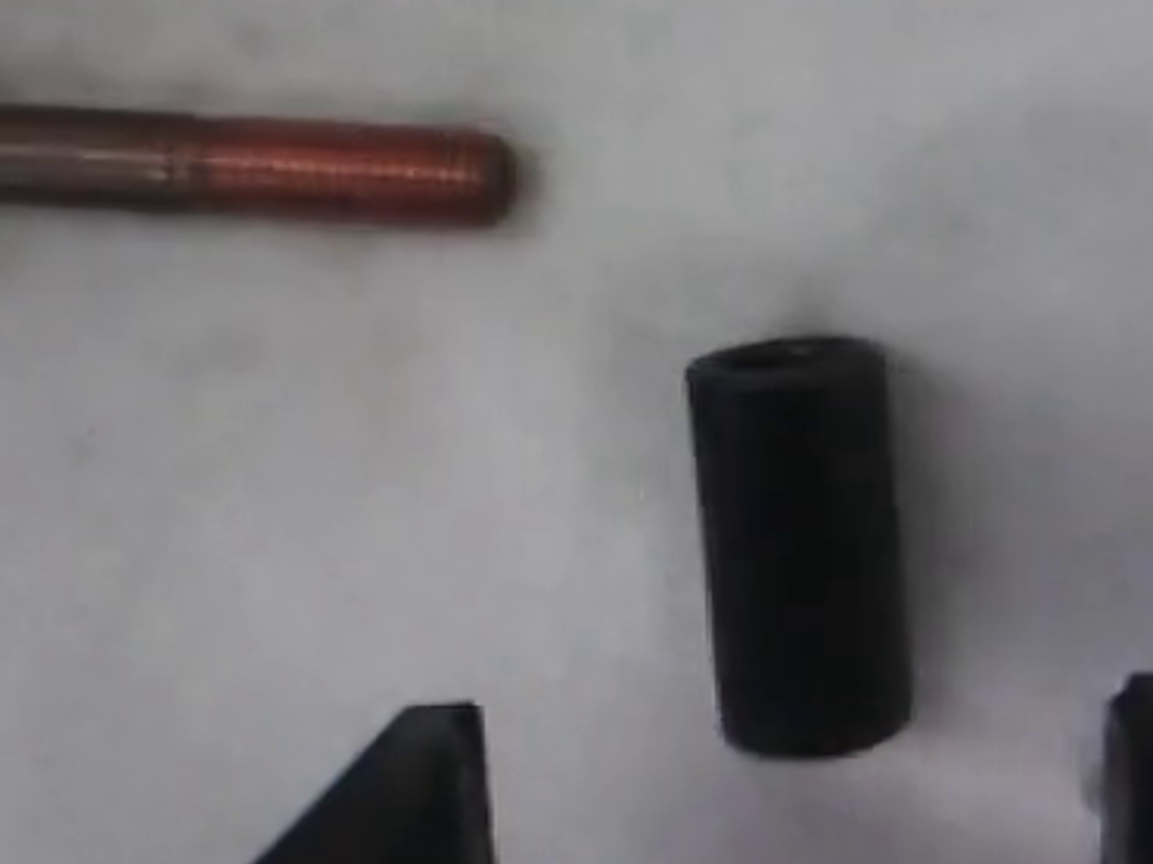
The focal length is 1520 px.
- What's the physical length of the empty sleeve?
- 3.6 centimetres
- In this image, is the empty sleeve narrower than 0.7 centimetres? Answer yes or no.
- No
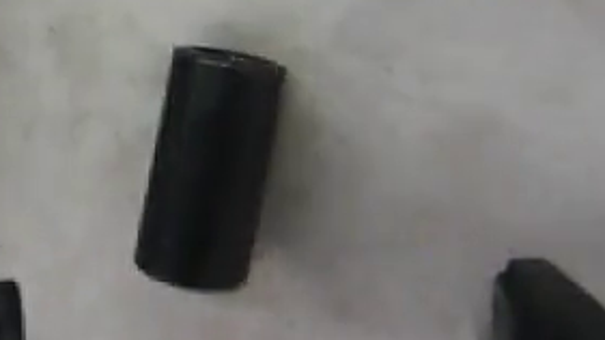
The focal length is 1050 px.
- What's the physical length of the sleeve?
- 3.5 centimetres
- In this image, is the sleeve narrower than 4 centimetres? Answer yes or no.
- Yes
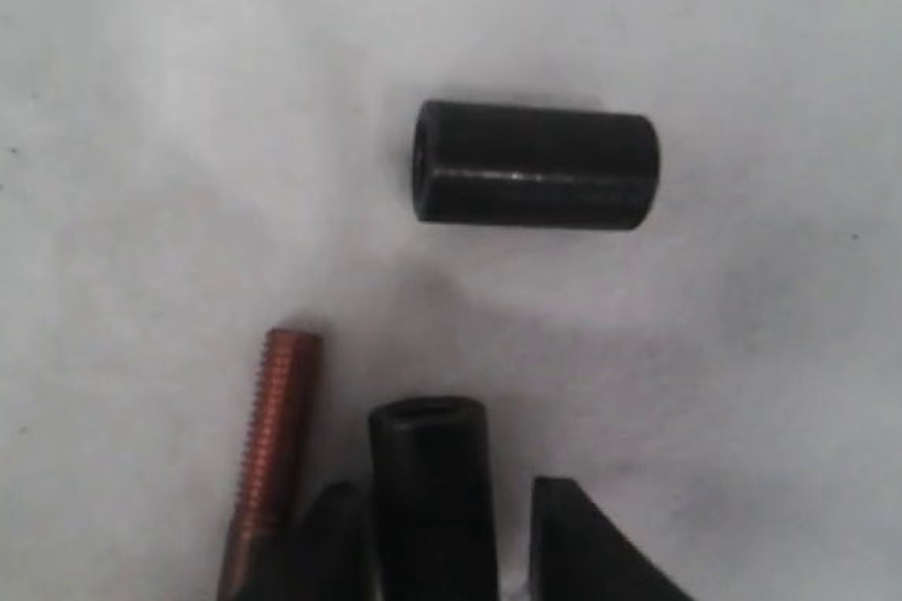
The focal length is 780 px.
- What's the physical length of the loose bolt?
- 3.4 centimetres
